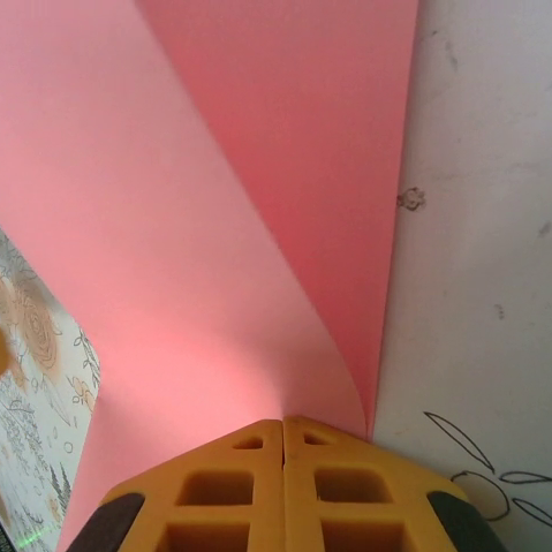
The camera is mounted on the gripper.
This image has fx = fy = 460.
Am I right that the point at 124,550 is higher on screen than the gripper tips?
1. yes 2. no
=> 2
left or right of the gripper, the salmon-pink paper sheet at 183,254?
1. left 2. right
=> 1
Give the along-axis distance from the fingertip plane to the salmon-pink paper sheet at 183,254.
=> 1.6cm
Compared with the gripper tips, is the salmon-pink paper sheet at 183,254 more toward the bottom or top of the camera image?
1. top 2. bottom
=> 1
